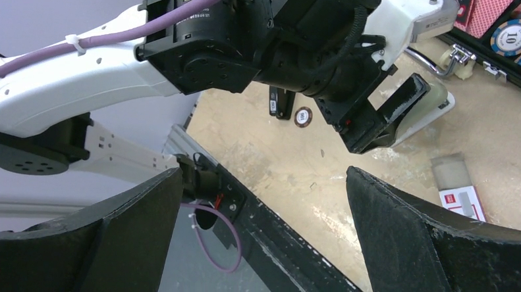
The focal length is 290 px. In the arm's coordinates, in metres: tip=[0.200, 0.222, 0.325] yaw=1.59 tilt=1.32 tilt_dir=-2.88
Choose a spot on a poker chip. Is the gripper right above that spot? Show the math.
Poker chip: at (512, 39)
Going straight down, the gripper lands at: (429, 232)
Offset right in the image ~ 0.139 m
Offset up in the image ~ 0.195 m
Image right, in the arm's axes = (cos(yaw), sin(yaw)) = (cos(1.59), sin(1.59)) = (-0.019, 1.000)
Image up, in the arm's axes = (-sin(yaw), cos(yaw)) = (-1.000, -0.019)
Move = offset right * image right + offset up * image up = 0.139 * (-0.019, 1.000) + 0.195 * (-1.000, -0.019) = (-0.198, 0.135) m
New position = tip + move = (0.200, 0.222) + (-0.198, 0.135) = (0.002, 0.357) m
Length of the move = sqrt((-0.198)**2 + 0.135**2) = 0.240 m
Lined up (within 0.02 m)? 0.240 >= 0.02, so no
